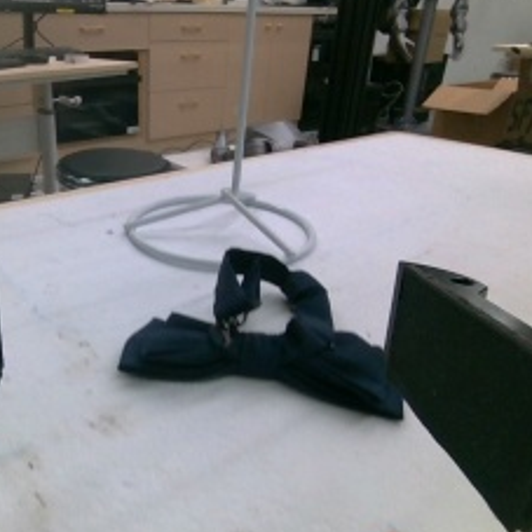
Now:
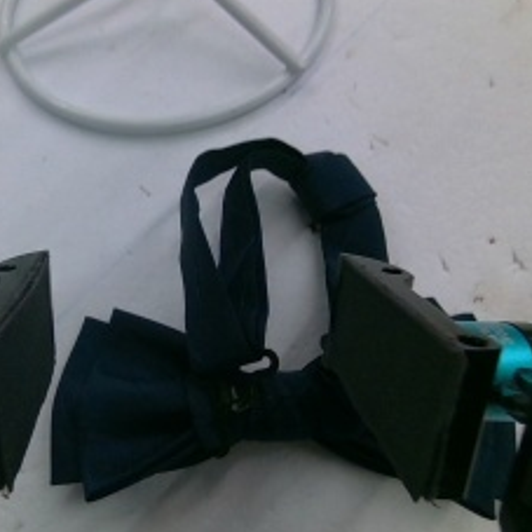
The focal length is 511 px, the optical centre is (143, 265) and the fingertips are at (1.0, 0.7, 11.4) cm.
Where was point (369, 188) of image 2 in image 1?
[324, 287]
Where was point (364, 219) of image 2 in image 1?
[319, 299]
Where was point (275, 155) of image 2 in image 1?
[273, 264]
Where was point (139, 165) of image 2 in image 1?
[195, 277]
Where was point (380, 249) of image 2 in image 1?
[327, 313]
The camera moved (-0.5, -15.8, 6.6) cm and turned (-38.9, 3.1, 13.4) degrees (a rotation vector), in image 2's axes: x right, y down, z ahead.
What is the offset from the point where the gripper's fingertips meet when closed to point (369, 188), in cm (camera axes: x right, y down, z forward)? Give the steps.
In image 1: (324, 287)
Lens distortion: small
Corrected for the turn = (324, 287) rotated by (38.9, -3.1, -13.4) degrees = (289, -162)
Parallax in y = -162 - 188 = -350 px
Pixels from centre = -162 - 265 = -427 px
Depth = (focal length × move down - pixels from centre × move ahead) / parallax = (511 × (-15.8) - (-427) × 6.6) / (-350) = (-8073.8 - (-2818.2)) / (-350) = -5255.6 / (-350) = 15.0 cm
Right of the camera = (x - centre x) × depth / focal length = (369 - 143) × 15.0 / 511 = 6.6 cm
Down from the camera = (y - centre y) × depth / focal length = (188 - 265) × 15.0 / 511 = -2.3 cm
Offset = (right, down, depth) - fingertips = (6.6, -2.3, 15.0) - (1.0, 0.7, 11.4) = (5.6, -3.0, 3.6) cm
Between the fingers? no
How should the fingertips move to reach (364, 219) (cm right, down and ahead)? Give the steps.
In image 1: (319, 299)
Lens distortion: small
Corrected for the turn = (319, 299) rotated by (38.9, -3.1, -13.4) degrees = (283, -142)
Parallax in y = -142 - 219 = -361 px
Pixels from centre = -142 - 265 = -407 px
Depth = (focal length × move down - pixels from centre × move ahead) / parallax = (511 × (-15.8) - (-407) × 6.6) / (-361) = (-8073.8 - (-2686.2)) / (-361) = -5387.6 / (-361) = 14.9 cm
Right of the camera = (x - centre x) × depth / focal length = (364 - 143) × 14.9 / 511 = 6.4 cm
Down from the camera = (y - centre y) × depth / focal length = (219 - 265) × 14.9 / 511 = -1.3 cm
Offset = (right, down, depth) - fingertips = (6.4, -1.3, 14.9) - (1.0, 0.7, 11.4) = (5.4, -2.0, 3.5) cm
Between the fingers? no
